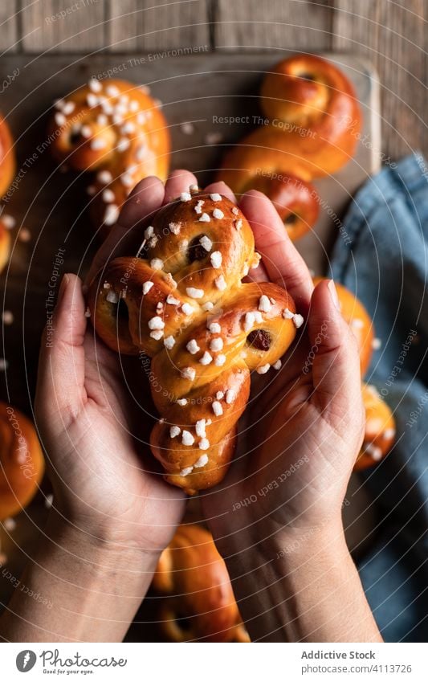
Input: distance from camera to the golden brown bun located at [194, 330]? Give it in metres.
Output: 0.488 metres
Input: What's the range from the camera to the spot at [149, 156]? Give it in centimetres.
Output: 61.9 centimetres
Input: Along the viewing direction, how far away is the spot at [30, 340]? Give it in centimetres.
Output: 62.9 centimetres
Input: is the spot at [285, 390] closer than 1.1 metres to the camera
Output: yes
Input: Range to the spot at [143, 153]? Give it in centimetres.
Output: 61.6 centimetres
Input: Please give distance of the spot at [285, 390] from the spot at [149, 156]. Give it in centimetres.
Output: 18.0 centimetres
